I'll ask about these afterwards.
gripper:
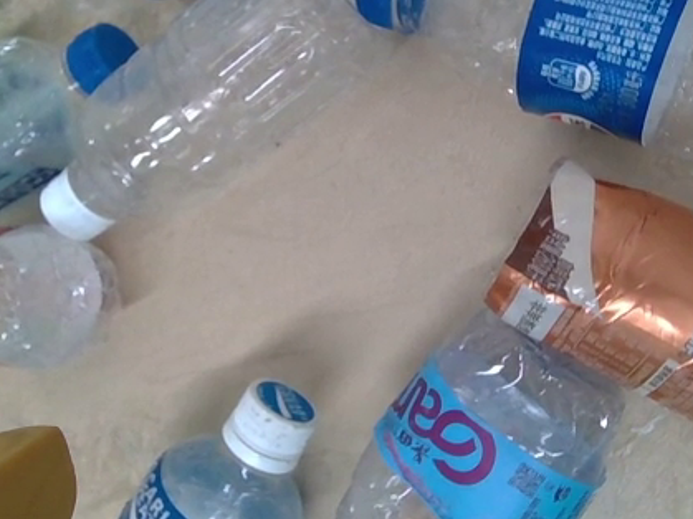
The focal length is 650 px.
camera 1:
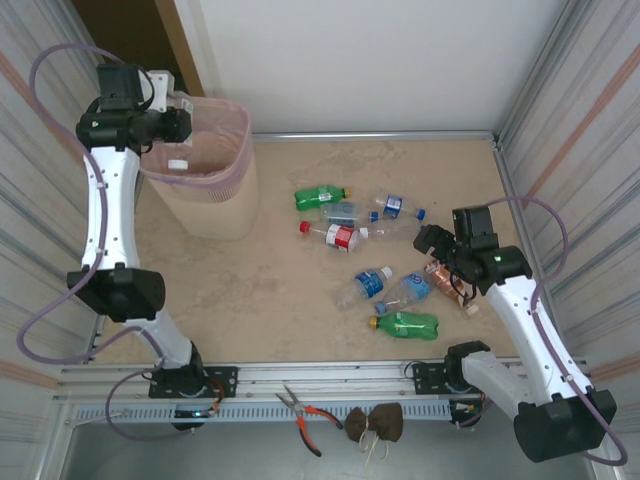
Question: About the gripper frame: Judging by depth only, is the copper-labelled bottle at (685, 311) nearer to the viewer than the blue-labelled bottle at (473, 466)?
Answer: Yep

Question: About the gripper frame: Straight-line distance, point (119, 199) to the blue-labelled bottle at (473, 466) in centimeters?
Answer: I get 17.0 cm.

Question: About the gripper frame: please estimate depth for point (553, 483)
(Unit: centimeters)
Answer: 19.5 cm or so.

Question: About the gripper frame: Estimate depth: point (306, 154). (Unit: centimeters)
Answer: Looks like 28.3 cm.

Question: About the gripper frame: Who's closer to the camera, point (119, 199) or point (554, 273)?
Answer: It looks like point (554, 273) is nearer.

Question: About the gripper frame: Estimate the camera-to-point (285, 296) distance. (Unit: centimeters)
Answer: Looks like 28.8 cm.

